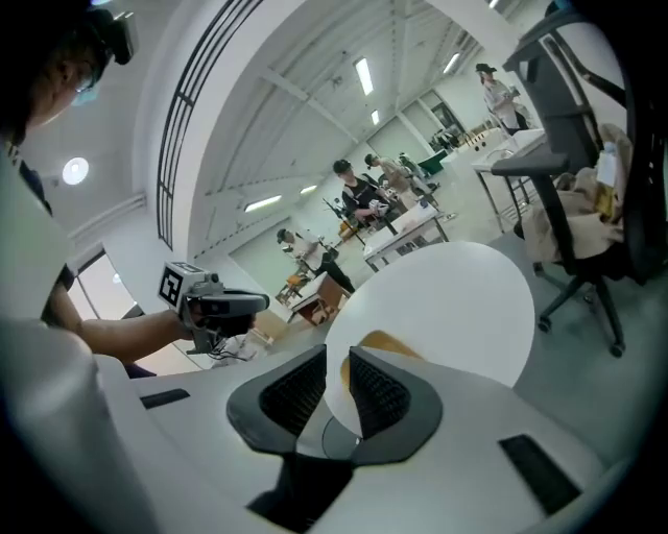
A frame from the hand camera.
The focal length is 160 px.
Q: What's the camera depth reading for the container @ 381,341, in m? Answer in JSON.
A: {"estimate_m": 0.28}
Q: What's the camera depth reading for point 404,292, in m? Answer in JSON.
A: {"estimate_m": 0.40}
Q: What's the camera depth reading for the table @ 449,304, in m? Answer in JSON.
A: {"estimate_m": 0.27}
Q: What's the camera depth reading for point 204,299, in m? Answer in JSON.
A: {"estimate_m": 0.21}
Q: What's the camera depth reading for point 318,336, in m? Answer in JSON.
A: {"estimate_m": 1.90}
Q: What's the camera depth reading for point 229,278, in m? Answer in JSON.
A: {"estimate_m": 3.51}
Q: How far away does point 191,242 sit from the point where this was shot, in m? Answer in JSON.
A: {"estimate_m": 2.11}
